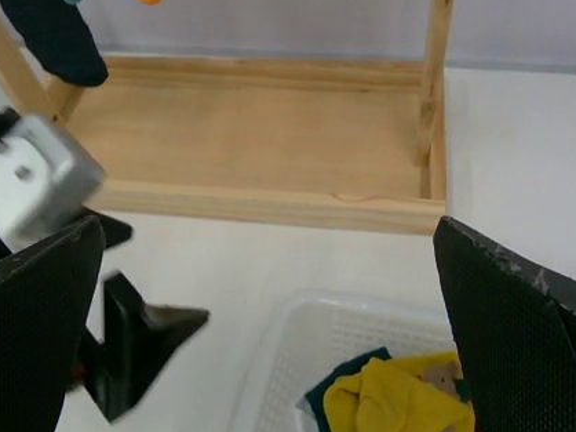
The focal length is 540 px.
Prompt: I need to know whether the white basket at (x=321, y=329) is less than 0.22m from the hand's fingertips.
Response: No

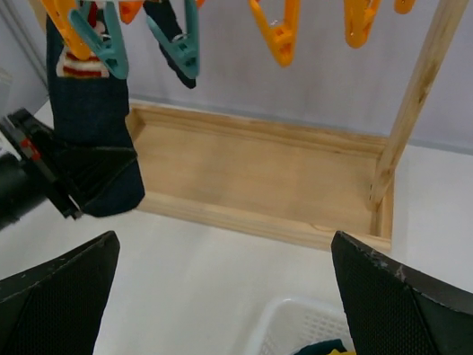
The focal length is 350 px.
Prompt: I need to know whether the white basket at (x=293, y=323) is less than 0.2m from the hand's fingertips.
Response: No

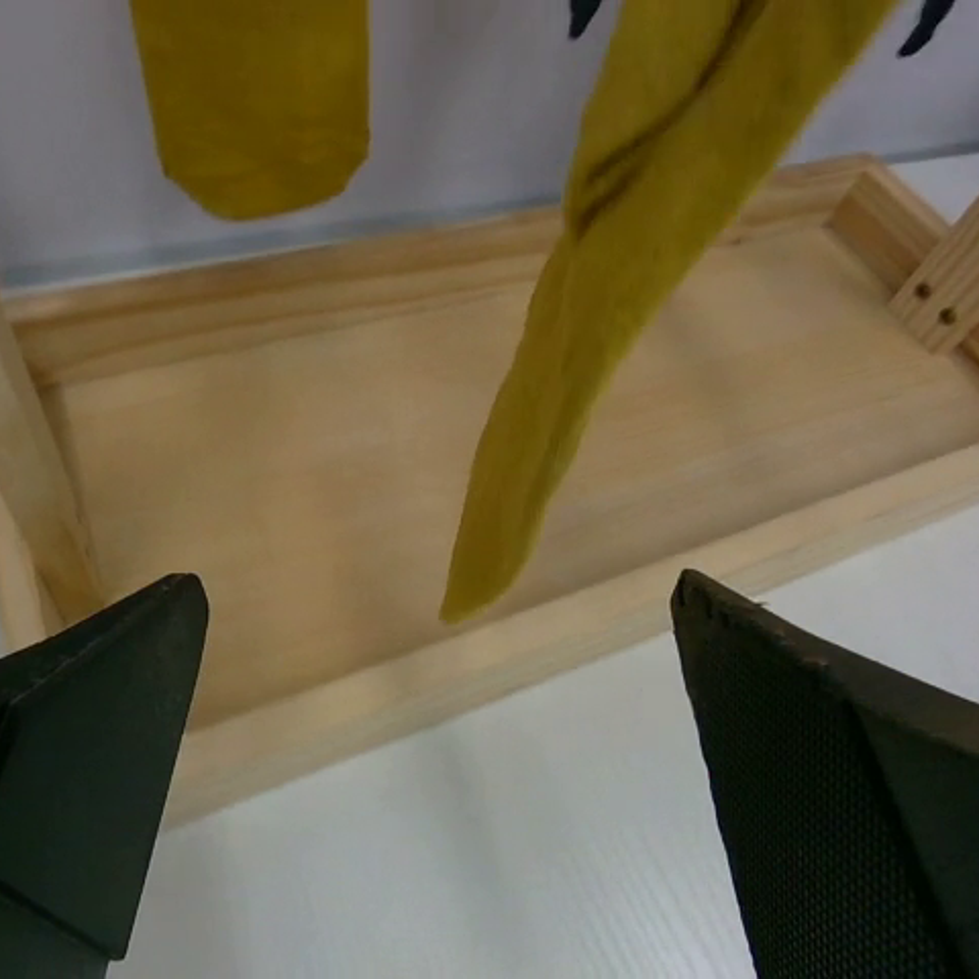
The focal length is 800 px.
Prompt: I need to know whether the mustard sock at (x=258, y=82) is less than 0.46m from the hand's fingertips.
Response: Yes

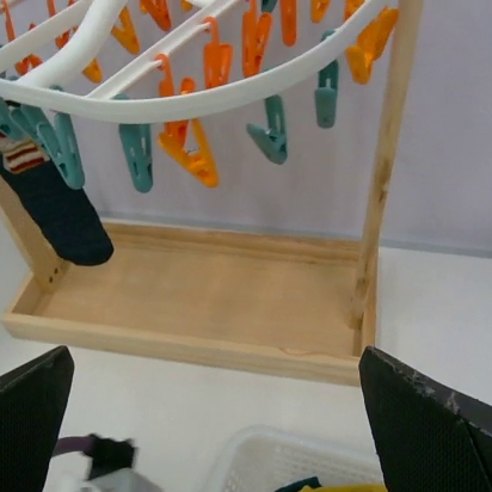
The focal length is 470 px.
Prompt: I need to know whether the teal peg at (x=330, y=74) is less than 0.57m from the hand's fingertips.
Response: Yes

